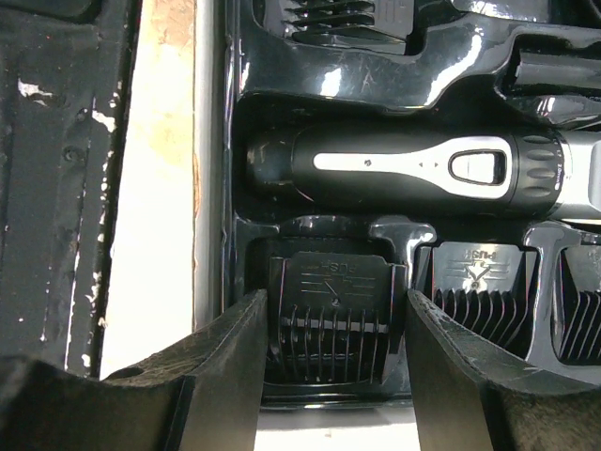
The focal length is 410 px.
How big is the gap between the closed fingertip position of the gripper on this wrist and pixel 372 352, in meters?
0.027

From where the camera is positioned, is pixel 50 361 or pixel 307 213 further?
pixel 50 361

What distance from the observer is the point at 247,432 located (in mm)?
101

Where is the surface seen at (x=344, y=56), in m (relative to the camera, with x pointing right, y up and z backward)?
(0.015, 0.059, -0.142)

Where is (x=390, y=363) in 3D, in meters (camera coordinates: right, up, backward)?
(0.035, -0.053, -0.153)

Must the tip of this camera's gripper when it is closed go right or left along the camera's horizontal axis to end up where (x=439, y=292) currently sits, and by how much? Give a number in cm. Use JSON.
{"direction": "right", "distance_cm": 3.9}

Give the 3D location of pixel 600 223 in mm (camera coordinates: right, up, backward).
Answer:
(127, 1, -159)

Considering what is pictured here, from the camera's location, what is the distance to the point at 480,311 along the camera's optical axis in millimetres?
152

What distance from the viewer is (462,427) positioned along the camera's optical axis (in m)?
0.070

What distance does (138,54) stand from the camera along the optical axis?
189 mm

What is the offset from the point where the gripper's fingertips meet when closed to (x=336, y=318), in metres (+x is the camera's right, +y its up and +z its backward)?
(0.000, -0.007, -0.007)

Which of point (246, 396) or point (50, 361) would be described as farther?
point (50, 361)

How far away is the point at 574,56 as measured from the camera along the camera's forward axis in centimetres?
14.8

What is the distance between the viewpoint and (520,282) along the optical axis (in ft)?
0.498

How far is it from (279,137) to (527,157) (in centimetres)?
9.6

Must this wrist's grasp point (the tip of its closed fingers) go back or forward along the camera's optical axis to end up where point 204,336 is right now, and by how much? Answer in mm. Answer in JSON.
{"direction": "back", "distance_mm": 50}

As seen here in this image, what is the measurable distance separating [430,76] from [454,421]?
11.6 centimetres

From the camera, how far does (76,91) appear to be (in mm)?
187

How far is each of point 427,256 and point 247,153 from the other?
78 mm

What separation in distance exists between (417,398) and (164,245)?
135 millimetres

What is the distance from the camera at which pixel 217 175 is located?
142mm

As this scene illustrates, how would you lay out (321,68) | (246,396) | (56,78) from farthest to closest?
(56,78)
(321,68)
(246,396)

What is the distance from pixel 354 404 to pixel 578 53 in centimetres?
16.1

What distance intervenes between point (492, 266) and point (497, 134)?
0.051m

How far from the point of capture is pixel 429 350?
98mm

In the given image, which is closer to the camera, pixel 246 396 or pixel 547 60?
pixel 246 396

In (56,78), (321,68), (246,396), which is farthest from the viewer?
(56,78)
